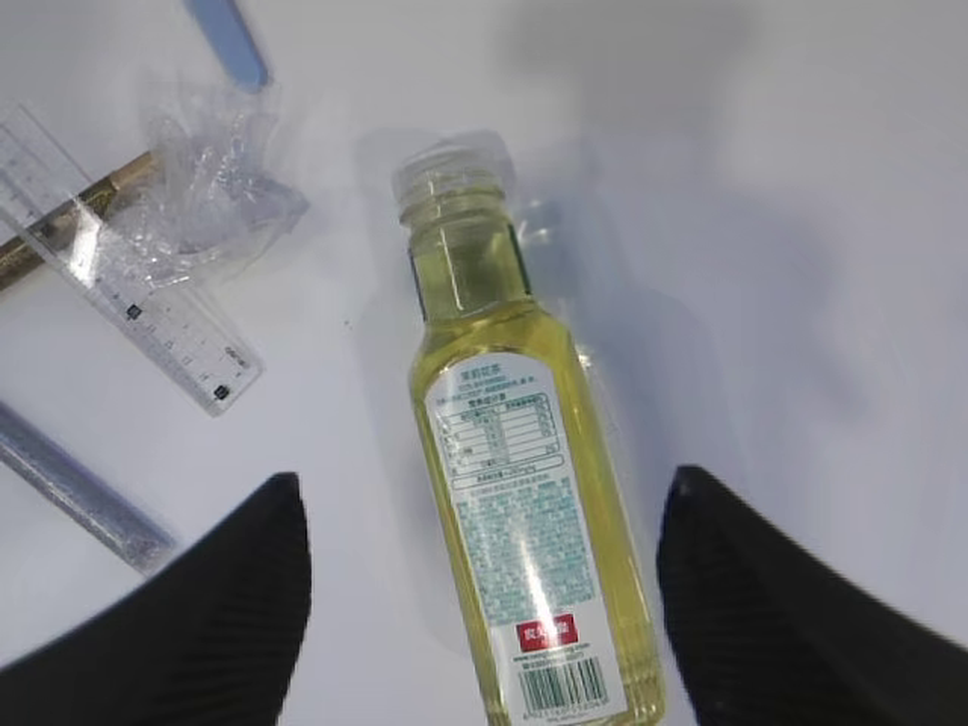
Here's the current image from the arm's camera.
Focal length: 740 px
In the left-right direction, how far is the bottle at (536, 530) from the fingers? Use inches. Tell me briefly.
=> 0.7 inches right, roughly.
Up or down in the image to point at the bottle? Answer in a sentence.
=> Head down to aim at the bottle.
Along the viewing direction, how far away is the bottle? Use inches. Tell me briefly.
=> Looks like 9.1 inches.
